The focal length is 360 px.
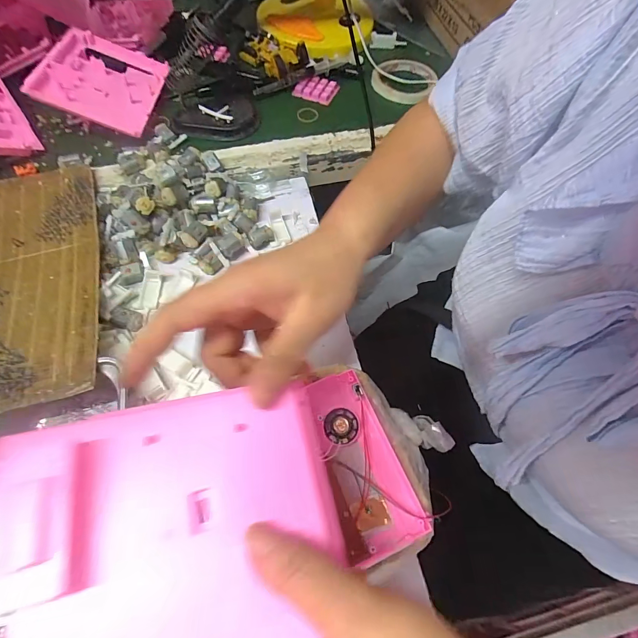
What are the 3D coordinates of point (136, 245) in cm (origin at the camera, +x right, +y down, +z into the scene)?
(-20.0, -8.1, 39.2)

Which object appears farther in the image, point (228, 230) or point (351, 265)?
point (228, 230)

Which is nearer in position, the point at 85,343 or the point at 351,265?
the point at 351,265

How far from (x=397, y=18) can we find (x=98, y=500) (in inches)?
31.33

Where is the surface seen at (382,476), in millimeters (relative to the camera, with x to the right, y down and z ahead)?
(50, 125, 283)

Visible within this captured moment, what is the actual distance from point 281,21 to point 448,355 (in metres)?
0.594

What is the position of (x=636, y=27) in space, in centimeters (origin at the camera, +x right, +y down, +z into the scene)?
(14.7, -13.5, 16.1)

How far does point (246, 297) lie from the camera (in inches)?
7.62

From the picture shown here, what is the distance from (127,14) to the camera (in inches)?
22.61

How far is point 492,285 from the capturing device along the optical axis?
0.819 ft

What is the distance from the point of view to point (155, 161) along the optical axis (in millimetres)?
436

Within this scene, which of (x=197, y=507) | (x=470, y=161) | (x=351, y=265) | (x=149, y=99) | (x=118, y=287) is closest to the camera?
(x=197, y=507)

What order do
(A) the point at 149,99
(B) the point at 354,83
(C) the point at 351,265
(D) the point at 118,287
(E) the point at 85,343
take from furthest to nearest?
(B) the point at 354,83
(A) the point at 149,99
(D) the point at 118,287
(E) the point at 85,343
(C) the point at 351,265

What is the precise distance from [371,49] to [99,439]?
68.5 cm

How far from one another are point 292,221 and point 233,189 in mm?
81

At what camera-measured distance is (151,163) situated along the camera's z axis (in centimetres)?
44.6

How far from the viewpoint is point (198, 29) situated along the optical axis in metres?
0.392

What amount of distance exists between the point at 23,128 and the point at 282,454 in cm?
55.3

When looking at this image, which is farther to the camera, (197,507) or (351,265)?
(351,265)

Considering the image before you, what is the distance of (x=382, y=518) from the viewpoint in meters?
0.268

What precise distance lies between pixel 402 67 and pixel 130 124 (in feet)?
1.365

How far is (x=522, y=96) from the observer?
0.214m

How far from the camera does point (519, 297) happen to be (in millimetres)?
236
